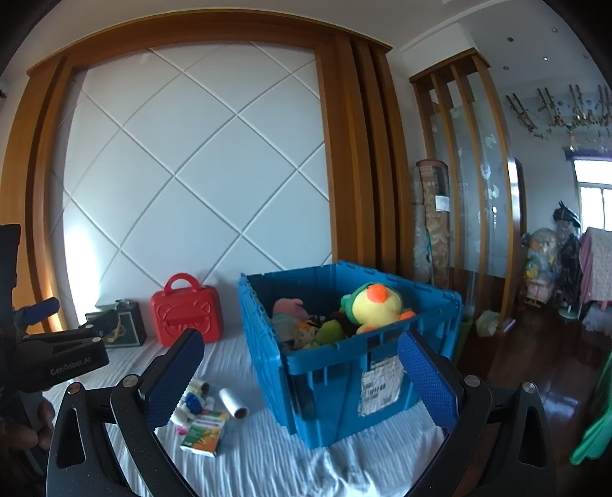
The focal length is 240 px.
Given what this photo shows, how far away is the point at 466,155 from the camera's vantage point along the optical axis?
3.954 feet

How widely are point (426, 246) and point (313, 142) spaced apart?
89.5 cm

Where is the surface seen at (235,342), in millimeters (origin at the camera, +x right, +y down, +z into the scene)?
(-278, 345, 933)

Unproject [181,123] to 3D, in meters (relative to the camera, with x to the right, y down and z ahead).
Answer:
(-0.573, -0.659, 0.880)

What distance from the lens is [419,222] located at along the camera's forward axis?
4.231 ft

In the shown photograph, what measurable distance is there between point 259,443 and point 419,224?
1351mm

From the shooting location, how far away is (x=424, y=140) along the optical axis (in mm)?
1438

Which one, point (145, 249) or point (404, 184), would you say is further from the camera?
point (404, 184)

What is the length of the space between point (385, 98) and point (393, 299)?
1249 mm

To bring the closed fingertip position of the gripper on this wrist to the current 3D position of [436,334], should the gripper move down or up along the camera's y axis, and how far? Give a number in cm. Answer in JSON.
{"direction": "down", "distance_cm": 11.9}

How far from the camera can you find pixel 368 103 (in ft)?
3.435

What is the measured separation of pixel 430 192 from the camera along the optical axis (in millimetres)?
1265

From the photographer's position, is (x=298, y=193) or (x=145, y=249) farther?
(x=298, y=193)

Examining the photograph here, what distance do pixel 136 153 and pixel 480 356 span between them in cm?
227.5

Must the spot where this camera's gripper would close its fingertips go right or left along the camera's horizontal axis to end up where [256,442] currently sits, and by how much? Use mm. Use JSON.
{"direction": "left", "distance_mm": 106}

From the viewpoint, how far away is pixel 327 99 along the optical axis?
100.6 centimetres

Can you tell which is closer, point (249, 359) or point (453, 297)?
point (453, 297)

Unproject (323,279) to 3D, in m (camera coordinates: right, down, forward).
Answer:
(0.089, 0.071, 0.935)

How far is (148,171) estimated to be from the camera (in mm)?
864

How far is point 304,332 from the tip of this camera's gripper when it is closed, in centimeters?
47.6

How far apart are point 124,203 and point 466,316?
207.8 centimetres

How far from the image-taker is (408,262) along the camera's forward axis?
4.165ft

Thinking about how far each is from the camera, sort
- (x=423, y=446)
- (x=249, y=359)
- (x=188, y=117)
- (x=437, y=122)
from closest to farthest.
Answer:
(x=423, y=446), (x=249, y=359), (x=188, y=117), (x=437, y=122)

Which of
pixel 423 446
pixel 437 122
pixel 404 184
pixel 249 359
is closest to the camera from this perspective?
pixel 423 446

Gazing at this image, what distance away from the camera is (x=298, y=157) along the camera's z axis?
3.657 feet

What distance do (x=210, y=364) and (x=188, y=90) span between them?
1259 millimetres

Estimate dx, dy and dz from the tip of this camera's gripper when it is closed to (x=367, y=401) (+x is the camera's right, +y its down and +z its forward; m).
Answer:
(0.132, 0.247, 0.274)
